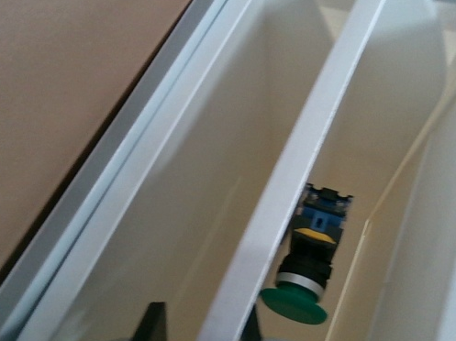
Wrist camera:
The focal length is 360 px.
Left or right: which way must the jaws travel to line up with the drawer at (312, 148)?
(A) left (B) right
(B)
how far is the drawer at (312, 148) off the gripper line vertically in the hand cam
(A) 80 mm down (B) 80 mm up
(B)
